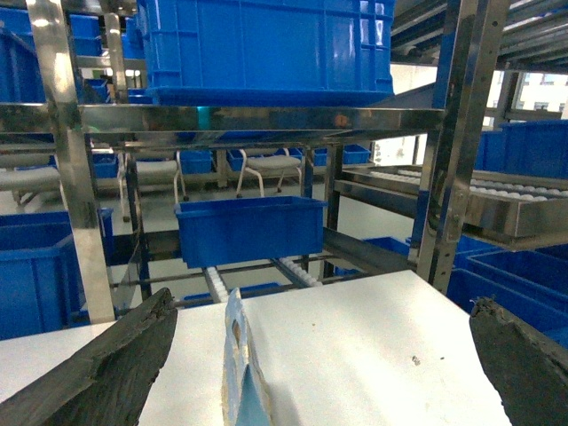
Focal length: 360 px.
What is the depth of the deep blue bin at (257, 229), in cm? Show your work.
Physical size ≈ 45.0 cm
Edge pixels: (180, 235), (322, 225)
Apparent size = √((322 - 180)² + (235 - 225)²) = 142 px
Depth = focal length × physical size / apparent size = 360 × 45.0 / 142 = 114.1 cm
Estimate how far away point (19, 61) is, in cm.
71.4
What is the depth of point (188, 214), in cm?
102.3
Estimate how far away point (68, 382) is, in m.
0.07
